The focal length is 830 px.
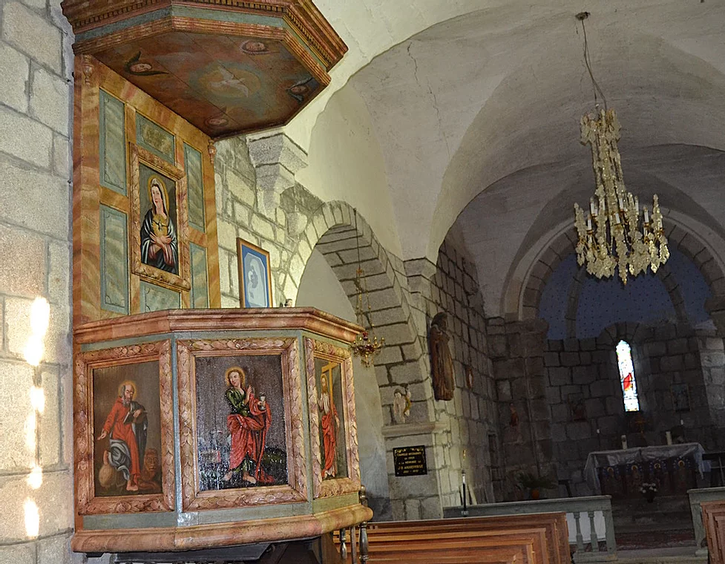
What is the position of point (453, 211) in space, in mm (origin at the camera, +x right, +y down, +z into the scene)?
(955, -740, 8711)

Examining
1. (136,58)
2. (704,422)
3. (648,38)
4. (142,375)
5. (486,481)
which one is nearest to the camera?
(142,375)

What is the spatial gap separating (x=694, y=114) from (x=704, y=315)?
21.2 feet

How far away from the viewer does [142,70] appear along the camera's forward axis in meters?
3.51

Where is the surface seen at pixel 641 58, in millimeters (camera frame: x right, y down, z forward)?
(2551, -2039, 7547)

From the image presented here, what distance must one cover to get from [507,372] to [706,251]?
3.49 m

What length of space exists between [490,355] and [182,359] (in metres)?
10.1

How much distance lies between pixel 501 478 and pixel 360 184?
589 centimetres

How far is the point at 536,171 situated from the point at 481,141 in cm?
295

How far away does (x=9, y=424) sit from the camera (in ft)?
9.05

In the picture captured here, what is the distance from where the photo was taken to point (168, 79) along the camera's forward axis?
3600mm

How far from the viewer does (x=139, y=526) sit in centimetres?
278

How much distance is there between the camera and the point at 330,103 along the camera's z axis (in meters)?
6.97

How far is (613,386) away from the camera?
14.5 m

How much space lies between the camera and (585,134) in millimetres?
7363

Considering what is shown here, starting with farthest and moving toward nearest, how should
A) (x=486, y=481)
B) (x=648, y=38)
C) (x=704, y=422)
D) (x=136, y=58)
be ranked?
(x=704, y=422) → (x=486, y=481) → (x=648, y=38) → (x=136, y=58)

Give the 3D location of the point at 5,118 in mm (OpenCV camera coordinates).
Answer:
(-1290, -591, 2982)

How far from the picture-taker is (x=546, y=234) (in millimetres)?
12859

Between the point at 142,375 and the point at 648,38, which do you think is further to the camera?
the point at 648,38

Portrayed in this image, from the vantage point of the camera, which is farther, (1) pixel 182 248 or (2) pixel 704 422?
(2) pixel 704 422

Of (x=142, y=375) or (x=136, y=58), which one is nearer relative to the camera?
(x=142, y=375)

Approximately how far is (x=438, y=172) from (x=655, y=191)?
212 inches

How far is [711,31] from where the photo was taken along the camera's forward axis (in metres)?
6.93
